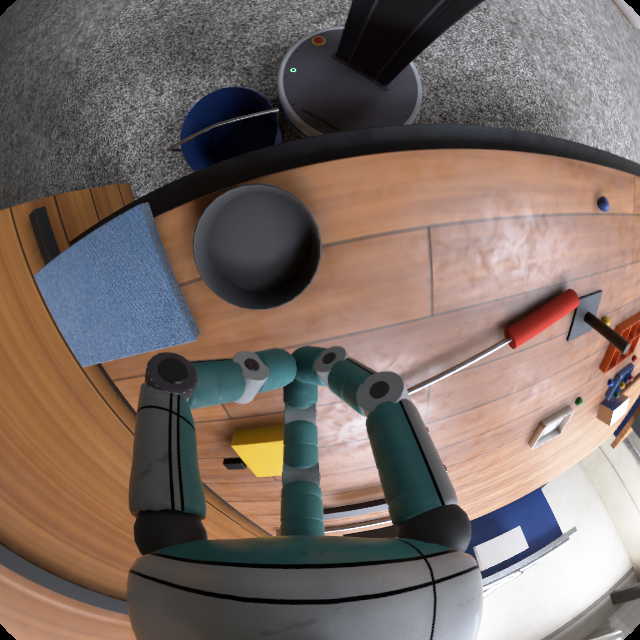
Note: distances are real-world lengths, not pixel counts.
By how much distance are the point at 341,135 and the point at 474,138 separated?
0.19 m

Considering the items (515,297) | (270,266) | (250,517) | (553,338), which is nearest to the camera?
(270,266)

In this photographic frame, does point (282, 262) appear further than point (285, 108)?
No

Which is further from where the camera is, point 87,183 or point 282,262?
point 87,183

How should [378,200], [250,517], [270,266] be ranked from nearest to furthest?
[378,200] < [270,266] < [250,517]

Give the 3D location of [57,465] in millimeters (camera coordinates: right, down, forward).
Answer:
(-716, 397, 388)

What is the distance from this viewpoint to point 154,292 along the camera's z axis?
0.897 ft

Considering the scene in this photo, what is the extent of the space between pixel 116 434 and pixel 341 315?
2.944 feet

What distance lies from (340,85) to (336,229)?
2.574 ft

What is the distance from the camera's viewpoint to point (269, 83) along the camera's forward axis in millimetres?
790

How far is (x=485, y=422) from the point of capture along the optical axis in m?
0.48

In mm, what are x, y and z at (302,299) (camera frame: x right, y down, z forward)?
(-21, -24, 313)

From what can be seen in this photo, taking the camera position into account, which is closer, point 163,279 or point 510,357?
point 163,279

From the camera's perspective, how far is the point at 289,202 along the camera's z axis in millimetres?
253

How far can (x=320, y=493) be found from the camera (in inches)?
3.49

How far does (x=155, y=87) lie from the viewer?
2.341 ft

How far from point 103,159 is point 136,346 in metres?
1.29

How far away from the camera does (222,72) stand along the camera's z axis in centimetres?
73.5

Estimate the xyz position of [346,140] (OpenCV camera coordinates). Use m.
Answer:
(0.033, -0.220, 0.274)

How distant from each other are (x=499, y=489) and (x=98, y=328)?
1371 millimetres

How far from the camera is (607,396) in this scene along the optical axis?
53.4 centimetres

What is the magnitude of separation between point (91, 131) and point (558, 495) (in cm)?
763.4

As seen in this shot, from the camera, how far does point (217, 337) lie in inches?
13.06
